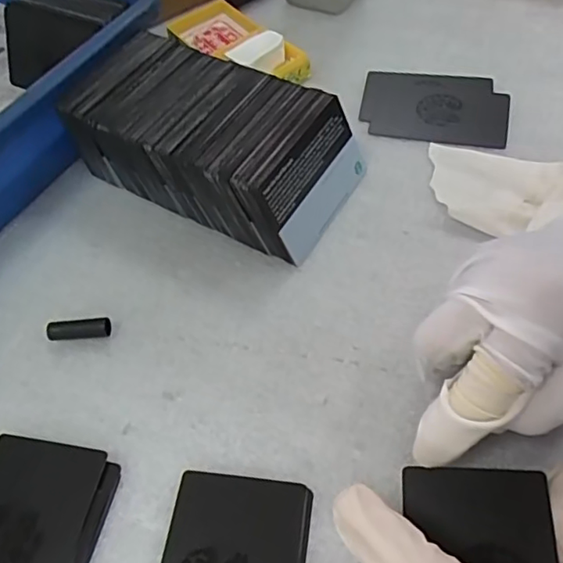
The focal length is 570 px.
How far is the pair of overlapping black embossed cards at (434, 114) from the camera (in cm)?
38.1
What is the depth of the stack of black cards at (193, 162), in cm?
33.3
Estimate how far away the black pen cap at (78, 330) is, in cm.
28.9
